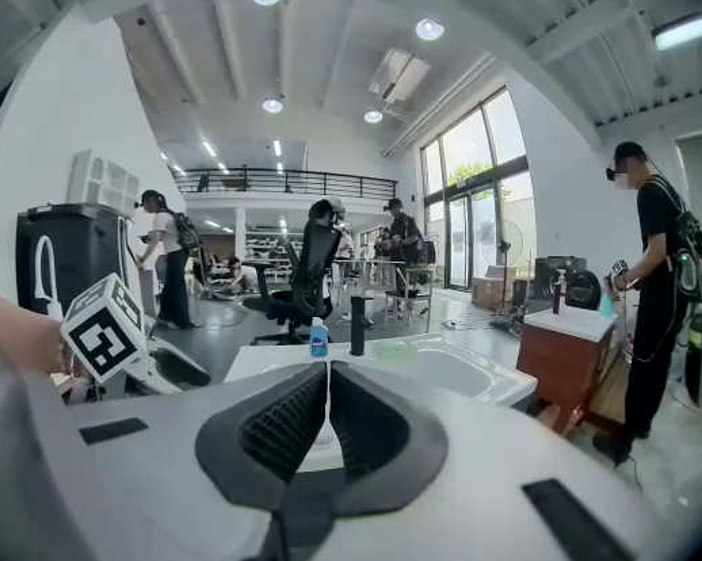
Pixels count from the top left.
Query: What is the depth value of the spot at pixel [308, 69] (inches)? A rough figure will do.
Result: 144 in
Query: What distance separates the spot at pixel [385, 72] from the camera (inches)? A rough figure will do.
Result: 129 in
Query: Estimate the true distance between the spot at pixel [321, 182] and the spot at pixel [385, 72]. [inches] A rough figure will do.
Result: 143 in
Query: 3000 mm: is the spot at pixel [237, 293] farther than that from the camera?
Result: yes
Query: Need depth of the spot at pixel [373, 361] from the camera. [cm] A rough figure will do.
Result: 59 cm
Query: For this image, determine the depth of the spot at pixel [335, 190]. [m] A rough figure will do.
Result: 6.20 m
